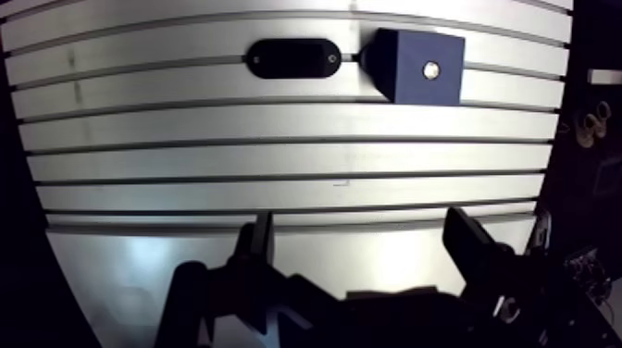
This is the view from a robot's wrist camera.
The actual distance between the dark blue cube at <417, 68> and the black oval holder at <292, 57> is close to 13 cm.
The range from the camera to the black oval holder at <292, 57> is 37 cm.
The depth of the slotted aluminium table at <277, 157> is 44 cm.
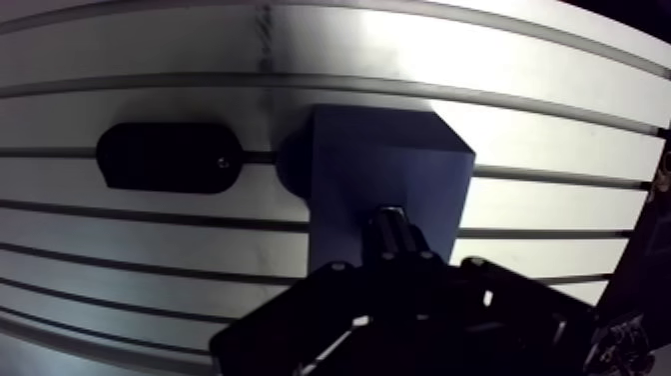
The actual distance between the blue block at <400, 165> and pixel <59, 66> is close to 23 cm.
The range from the camera to the black oval holder at <166, 158> is 22 cm.
The depth of pixel <512, 114> is 22 cm.
